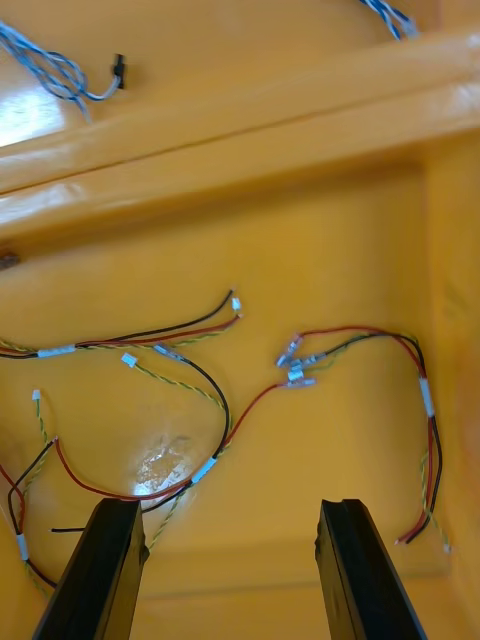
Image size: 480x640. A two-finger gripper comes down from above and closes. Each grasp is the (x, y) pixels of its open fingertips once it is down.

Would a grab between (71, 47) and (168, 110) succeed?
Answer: Yes

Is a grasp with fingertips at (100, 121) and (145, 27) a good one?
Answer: No

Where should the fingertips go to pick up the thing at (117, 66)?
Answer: [[94, 63], [147, 94]]

